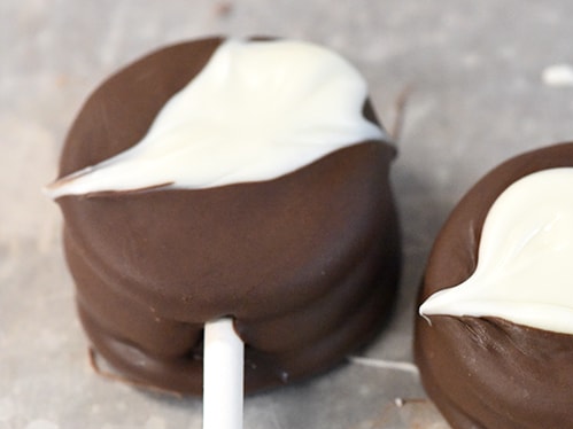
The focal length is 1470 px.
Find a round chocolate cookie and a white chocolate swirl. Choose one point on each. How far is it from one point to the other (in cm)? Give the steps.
Round chocolate cookie: pixel (233, 227), depth ≈ 20.5 cm
White chocolate swirl: pixel (241, 122), depth ≈ 21.3 cm
Gap in the image plane ≈ 1.5 cm
Depth gap = 21.3 − 20.5 = 0.8 cm
Straight-line distance = √(gap in the image plane² + depth gap²) = √(1.5² + 0.8²) = 1.7 cm
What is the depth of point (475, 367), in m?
0.20
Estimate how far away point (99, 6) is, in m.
0.26
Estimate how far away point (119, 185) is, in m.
0.21
